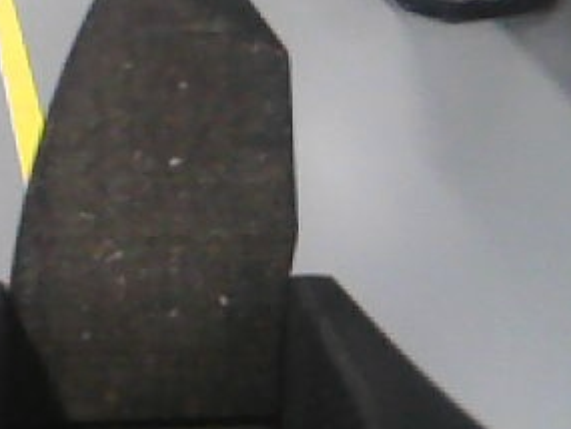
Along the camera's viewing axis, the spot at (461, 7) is 2.07 m out.
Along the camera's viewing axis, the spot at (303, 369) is 0.12 m out.
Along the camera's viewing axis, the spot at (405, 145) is 1.77 m out.
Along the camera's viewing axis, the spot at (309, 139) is 1.75 m out.
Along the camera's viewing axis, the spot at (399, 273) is 1.54 m out.
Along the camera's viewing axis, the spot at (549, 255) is 1.60 m out.
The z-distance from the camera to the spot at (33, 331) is 0.12 m.
